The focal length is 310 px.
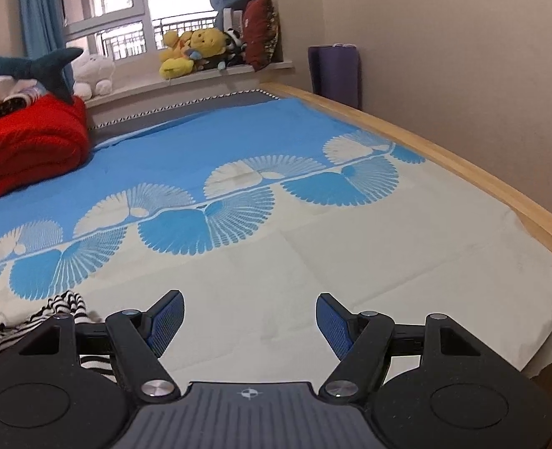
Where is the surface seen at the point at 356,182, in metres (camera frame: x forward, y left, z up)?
(0.603, -0.160, 0.083)

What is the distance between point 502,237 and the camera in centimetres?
40.4

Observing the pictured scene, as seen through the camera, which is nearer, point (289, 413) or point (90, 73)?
point (289, 413)

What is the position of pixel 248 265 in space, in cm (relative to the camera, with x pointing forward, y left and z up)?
(43.8, 3.8, -5.7)

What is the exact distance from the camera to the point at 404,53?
963mm

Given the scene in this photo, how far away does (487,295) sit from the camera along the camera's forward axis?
337 mm

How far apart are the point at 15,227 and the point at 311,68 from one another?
124.9 centimetres

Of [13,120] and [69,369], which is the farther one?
[13,120]

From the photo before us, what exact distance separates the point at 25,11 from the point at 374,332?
2.234 metres

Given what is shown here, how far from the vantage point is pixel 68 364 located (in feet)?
0.180

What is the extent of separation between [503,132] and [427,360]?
95.4 centimetres

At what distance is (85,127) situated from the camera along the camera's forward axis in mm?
907

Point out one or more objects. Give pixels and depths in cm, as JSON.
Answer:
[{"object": "bed", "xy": [294, 261], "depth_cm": 43.6}]

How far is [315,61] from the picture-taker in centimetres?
121.8

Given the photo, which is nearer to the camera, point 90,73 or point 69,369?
point 69,369

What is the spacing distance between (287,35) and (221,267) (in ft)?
4.311

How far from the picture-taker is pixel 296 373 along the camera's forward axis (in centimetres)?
29.5

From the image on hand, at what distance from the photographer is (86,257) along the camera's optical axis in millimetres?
479
